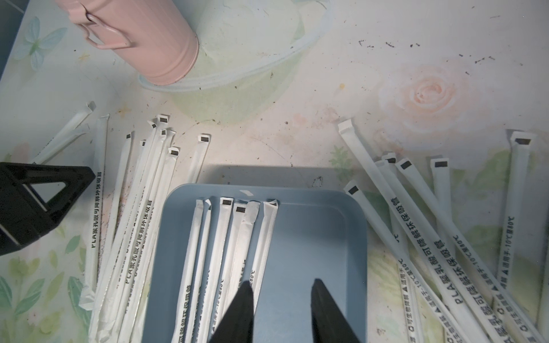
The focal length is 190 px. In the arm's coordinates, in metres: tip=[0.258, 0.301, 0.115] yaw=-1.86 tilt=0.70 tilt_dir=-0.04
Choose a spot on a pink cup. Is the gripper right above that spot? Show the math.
Pink cup: at (145, 30)
Spot straight below the gripper: (299, 254)
Gap right in the image ≈ -0.153 m
Gap up in the image ≈ 0.215 m
Image right, in the arm's axes = (cos(yaw), sin(yaw)) = (cos(-1.86), sin(-1.86)) = (-0.285, -0.958)
Image up, in the arm's axes = (-sin(yaw), cos(yaw)) = (0.958, -0.285)
Move = gap right * image right + gap up * image up = -0.153 * (-0.285, -0.958) + 0.215 * (0.958, -0.285) = (0.250, 0.085) m
Goal = tip + move = (0.258, 0.301) + (0.250, 0.085) = (0.508, 0.386) m
Length of the move = sqrt(0.250^2 + 0.085^2) = 0.264 m
Lined up (within 0.02 m)? 0.264 >= 0.02, so no
